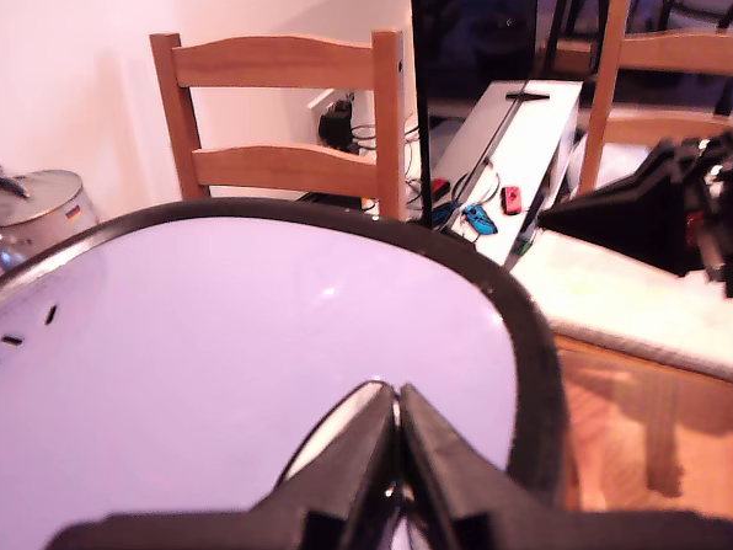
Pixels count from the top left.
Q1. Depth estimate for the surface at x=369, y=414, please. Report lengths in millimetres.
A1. The surface at x=369, y=414 lies at roughly 113 mm from the camera.

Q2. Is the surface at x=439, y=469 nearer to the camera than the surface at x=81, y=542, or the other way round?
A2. Checking the surface at x=81, y=542 against the surface at x=439, y=469, the one with less depth is the surface at x=81, y=542.

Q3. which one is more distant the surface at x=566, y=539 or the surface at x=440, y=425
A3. Looking at the surface at x=566, y=539 and the surface at x=440, y=425, the one further back is the surface at x=440, y=425.

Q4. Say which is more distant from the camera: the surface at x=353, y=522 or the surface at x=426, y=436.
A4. Of the surface at x=353, y=522 and the surface at x=426, y=436, the more distant from the viewpoint is the surface at x=426, y=436.

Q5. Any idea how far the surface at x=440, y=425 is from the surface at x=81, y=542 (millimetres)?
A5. The distance of the surface at x=440, y=425 from the surface at x=81, y=542 is about 67 mm.

